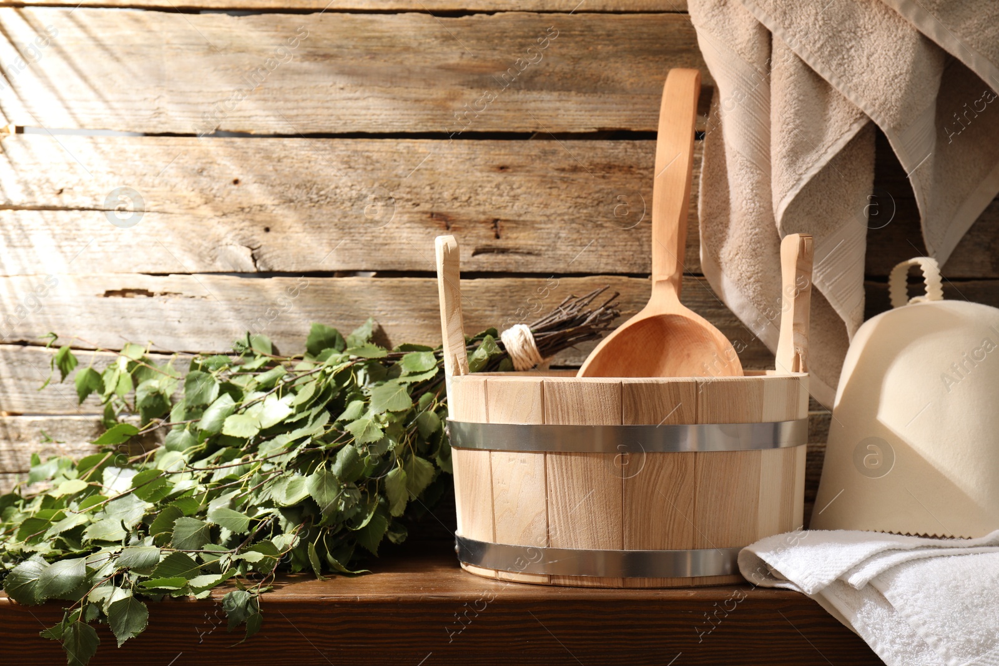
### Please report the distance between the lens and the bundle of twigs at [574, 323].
Depth: 82.8 centimeters.

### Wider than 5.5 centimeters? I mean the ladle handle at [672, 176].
nope

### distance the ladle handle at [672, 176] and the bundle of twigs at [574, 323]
About 15.2 centimeters apart.

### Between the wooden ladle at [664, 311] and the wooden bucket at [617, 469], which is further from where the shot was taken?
The more distant is the wooden ladle.

